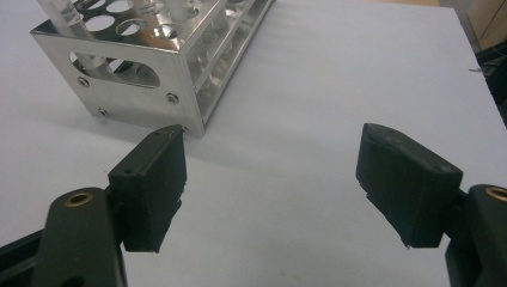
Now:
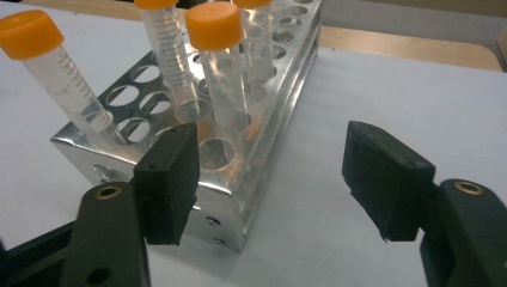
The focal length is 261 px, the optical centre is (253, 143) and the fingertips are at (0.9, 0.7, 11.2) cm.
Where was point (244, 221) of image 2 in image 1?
[202, 112]
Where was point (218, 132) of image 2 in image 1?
[170, 17]
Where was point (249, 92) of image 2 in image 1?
out of view
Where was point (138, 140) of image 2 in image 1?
[104, 28]
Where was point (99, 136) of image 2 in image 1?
[72, 28]
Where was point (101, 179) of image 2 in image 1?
[77, 76]
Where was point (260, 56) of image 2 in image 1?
out of view
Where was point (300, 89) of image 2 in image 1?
[257, 21]
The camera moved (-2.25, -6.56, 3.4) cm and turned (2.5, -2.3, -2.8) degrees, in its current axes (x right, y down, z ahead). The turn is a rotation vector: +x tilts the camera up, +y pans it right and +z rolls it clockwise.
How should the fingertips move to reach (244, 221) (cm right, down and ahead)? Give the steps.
Same point in image 1: (202, 112)
Lens distortion: small
Corrected for the turn = (202, 112) rotated by (-2.5, 2.3, 2.8) degrees = (214, 121)
Shift in y = 121 - 221 = -100 px
Pixels from centre = 121 - 143 = -22 px
Depth = (focal length * move down - pixels from centre * move ahead) / shift = (261 * (-6.56) - (-22) * 3.4) / (-100) = (-1712.16 - (-74.8)) / (-100) = -1637.36 / (-100) = 16.4 cm
Right of the camera = (x - centre x) * depth / focal length = (244 - 253) * 16.4 / 261 = -0.6 cm
Down from the camera = (y - centre y) * depth / focal length = (221 - 143) * 16.4 / 261 = 4.9 cm
From the fingertips = (right, down, depth) - fingertips = (-0.6, 4.9, 16.4) - (0.9, 0.7, 11.2) = (-1.5, 4.2, 5.2) cm
Between the fingers? no
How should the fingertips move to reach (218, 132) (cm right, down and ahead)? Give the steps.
Same point in image 1: (170, 17)
Lens distortion: small
Corrected for the turn = (170, 17) rotated by (-2.5, 2.3, 2.8) degrees = (189, 29)
Shift in y = 29 - 132 = -103 px
Pixels from centre = 29 - 143 = -114 px
Depth = (focal length * move down - pixels from centre * move ahead) / shift = (261 * (-6.56) - (-114) * 3.4) / (-103) = (-1712.16 - (-387.6)) / (-103) = -1324.56 / (-103) = 12.9 cm
Right of the camera = (x - centre x) * depth / focal length = (218 - 253) * 12.9 / 261 = -1.7 cm
Down from the camera = (y - centre y) * depth / focal length = (132 - 143) * 12.9 / 261 = -0.5 cm
From the fingertips = (right, down, depth) - fingertips = (-1.7, -0.5, 12.9) - (0.9, 0.7, 11.2) = (-2.6, -1.2, 1.7) cm
Between the fingers? no
